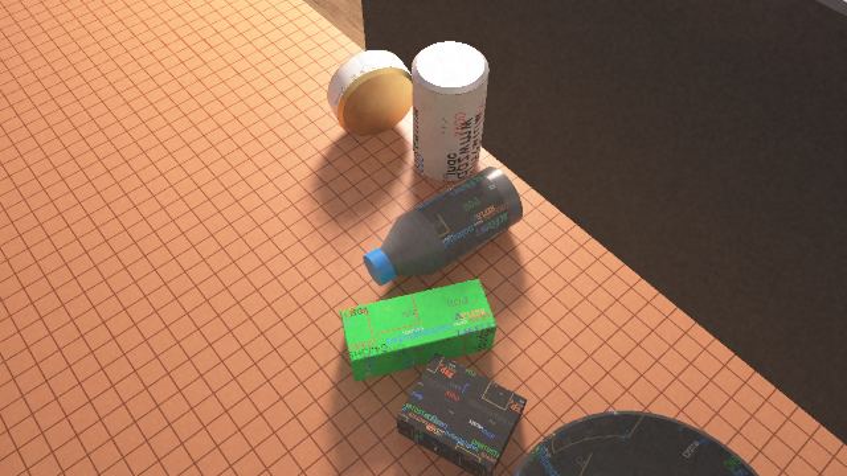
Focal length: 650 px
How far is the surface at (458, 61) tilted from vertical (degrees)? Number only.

90

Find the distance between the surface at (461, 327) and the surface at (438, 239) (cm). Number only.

7.7

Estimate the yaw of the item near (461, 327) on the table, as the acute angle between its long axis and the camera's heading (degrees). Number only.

75

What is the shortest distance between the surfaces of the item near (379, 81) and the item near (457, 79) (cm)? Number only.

2.5

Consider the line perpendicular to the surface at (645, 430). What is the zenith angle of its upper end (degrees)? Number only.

78

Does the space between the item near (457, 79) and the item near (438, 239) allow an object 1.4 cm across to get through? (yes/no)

yes

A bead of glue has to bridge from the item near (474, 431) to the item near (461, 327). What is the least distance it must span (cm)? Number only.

0.6

